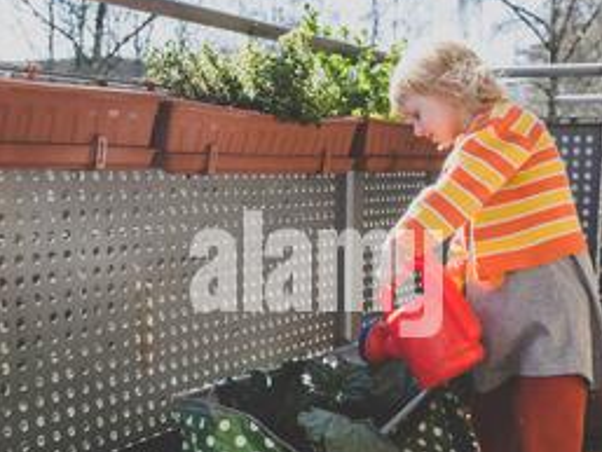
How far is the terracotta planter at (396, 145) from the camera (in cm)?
312.4
